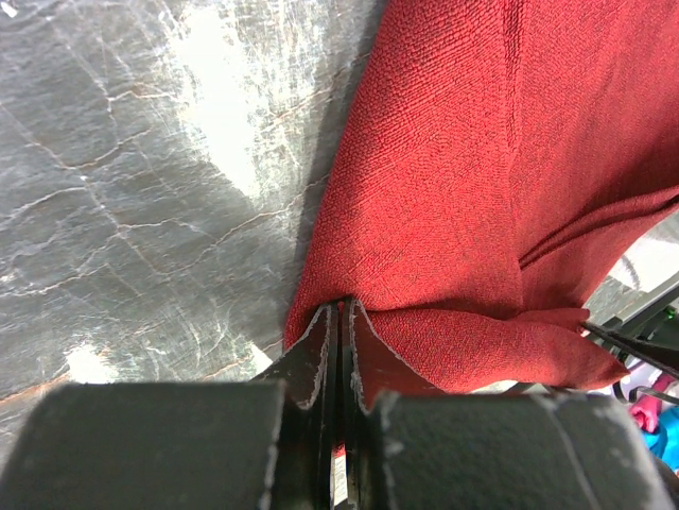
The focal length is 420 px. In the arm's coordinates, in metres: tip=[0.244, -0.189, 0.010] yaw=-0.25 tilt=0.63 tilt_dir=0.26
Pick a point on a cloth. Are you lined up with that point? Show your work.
Cloth: at (507, 153)
Spot straight below the gripper: (334, 302)
Gap right in the image ≈ 0.070 m
Gap up in the image ≈ 0.045 m
Image right, in the arm's axes = (cos(yaw), sin(yaw)) = (cos(-0.25), sin(-0.25)) = (0.969, -0.247)
Image up, in the arm's axes = (-sin(yaw), cos(yaw)) = (0.247, 0.969)
Move = gap right × image right + gap up × image up = 0.070 × (0.969, -0.247) + 0.045 × (0.247, 0.969) = (0.079, 0.026) m
Goal = tip + move = (0.244, -0.189) + (0.079, 0.026) = (0.323, -0.163) m
Length of the move = √(0.079² + 0.026²) = 0.083 m
Lined up (within 0.02 m)? 0.083 ≥ 0.02, so no
